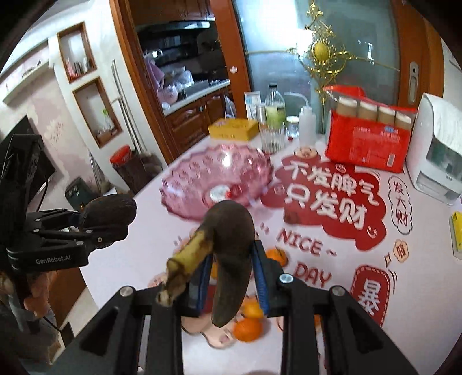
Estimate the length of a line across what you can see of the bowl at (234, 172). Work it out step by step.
Actual span ≈ 26.8 cm
Edge pixels: (161, 197), (270, 163)
Span in the image = √((270 - 161)² + (197 - 163)²) = 114 px
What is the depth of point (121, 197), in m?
0.17
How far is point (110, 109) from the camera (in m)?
1.16
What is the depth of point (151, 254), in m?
0.37
